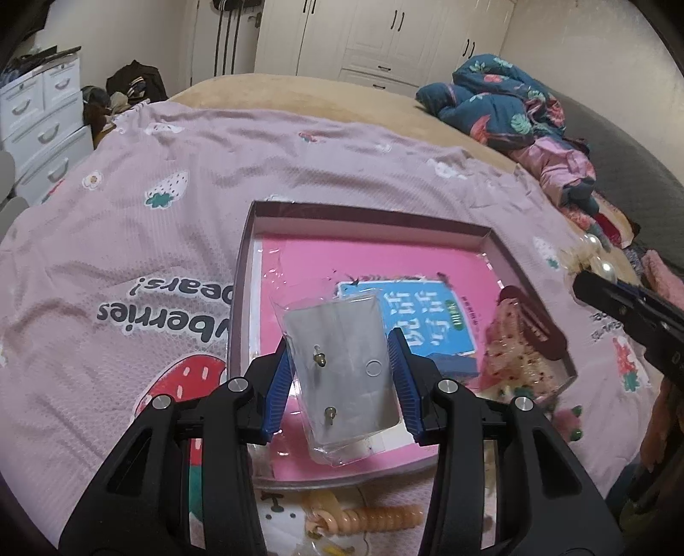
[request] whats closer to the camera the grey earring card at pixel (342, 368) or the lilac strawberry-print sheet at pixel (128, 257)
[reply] the grey earring card
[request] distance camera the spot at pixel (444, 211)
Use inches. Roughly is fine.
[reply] Around 14 in.
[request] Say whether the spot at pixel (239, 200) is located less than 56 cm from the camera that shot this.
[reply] Yes.
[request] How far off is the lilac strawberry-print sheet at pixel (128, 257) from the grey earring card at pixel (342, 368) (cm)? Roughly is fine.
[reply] My estimate is 23 cm.
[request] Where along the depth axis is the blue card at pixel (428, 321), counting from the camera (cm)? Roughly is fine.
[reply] Roughly 23 cm.
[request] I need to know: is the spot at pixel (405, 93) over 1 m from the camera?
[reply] Yes.
